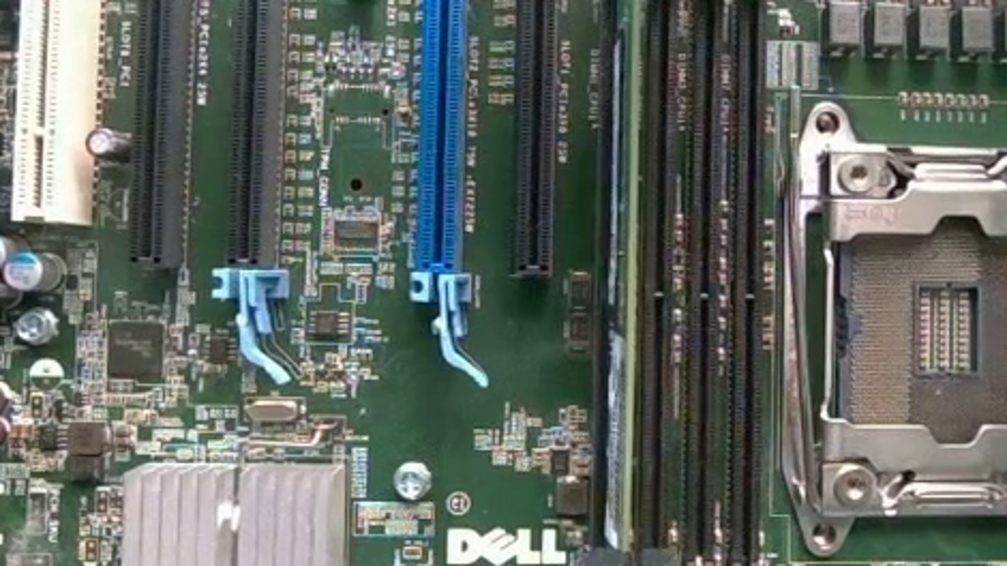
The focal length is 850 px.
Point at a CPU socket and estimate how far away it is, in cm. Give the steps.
Position in the image: (945, 314)
Edge pixels: (948, 149), (948, 515)
Size in the image = 515 - 149 = 366 px
Physical size ≈ 8.4 cm
Distance = focal length × physical size / size in the image = 850 × 8.4 / 366 = 19.5 cm
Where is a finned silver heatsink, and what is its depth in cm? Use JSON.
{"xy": [178, 507], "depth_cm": 17.8}
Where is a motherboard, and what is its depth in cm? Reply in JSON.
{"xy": [502, 185], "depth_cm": 19.2}
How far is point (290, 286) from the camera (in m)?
0.19
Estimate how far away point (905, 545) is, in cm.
19.5
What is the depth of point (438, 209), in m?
0.18
